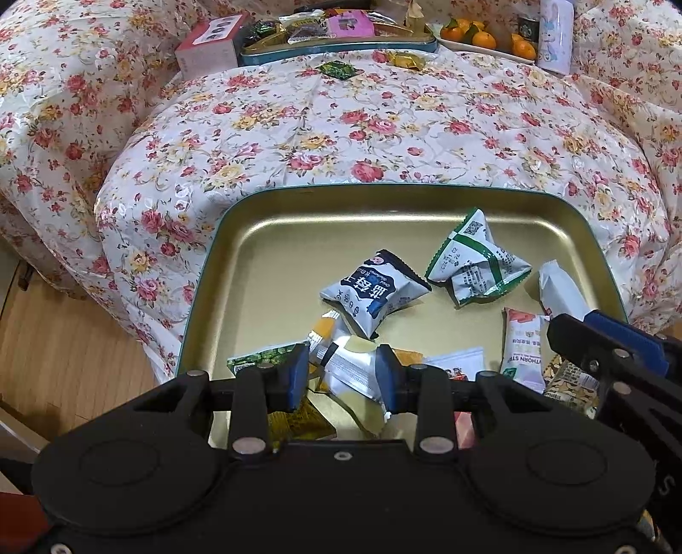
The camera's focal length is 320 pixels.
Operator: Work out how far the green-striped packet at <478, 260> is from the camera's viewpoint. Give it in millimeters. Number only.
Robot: 196
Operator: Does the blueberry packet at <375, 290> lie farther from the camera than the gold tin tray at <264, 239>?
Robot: no
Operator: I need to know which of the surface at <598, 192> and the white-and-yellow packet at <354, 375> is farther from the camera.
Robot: surface at <598, 192>
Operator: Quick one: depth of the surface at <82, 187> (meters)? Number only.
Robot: 0.295
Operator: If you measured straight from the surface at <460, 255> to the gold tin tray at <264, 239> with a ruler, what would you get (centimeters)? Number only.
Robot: 15.1
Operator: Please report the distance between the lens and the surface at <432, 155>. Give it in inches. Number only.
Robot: 10.4
